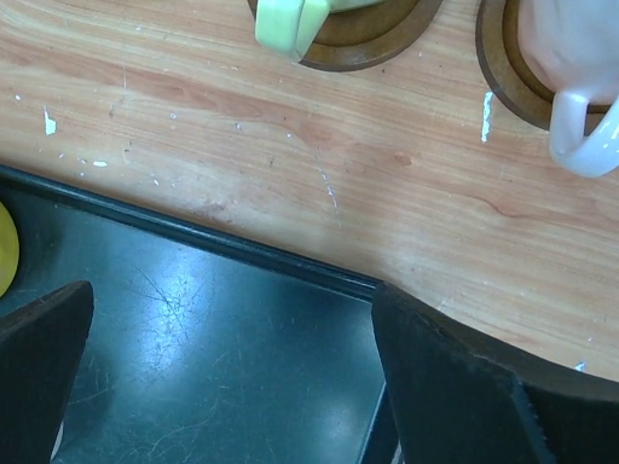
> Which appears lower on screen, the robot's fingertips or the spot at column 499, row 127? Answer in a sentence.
In the picture, the robot's fingertips appear lower than the spot at column 499, row 127.
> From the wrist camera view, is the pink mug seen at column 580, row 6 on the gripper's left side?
No.
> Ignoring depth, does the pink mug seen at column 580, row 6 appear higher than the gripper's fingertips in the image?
Yes.
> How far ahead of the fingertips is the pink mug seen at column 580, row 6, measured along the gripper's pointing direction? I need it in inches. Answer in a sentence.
The fingertips would draw even with the pink mug seen at column 580, row 6 after a forward move of 3.5 in.
